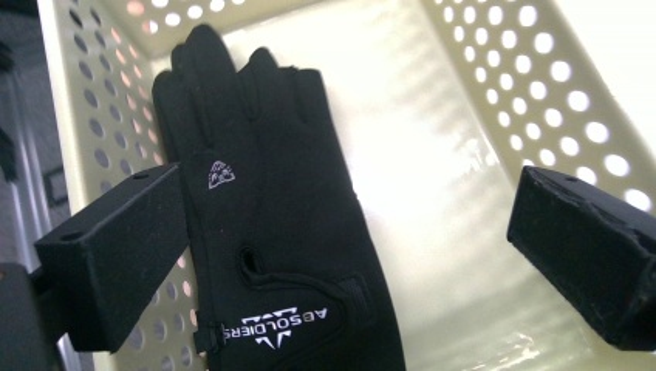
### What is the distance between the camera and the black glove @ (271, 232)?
16.5 cm

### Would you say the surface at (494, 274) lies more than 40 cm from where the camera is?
No

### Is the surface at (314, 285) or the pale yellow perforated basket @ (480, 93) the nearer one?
The surface at (314, 285)

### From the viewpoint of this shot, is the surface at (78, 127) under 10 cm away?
No

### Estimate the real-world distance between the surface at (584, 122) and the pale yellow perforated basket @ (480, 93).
6.8 cm

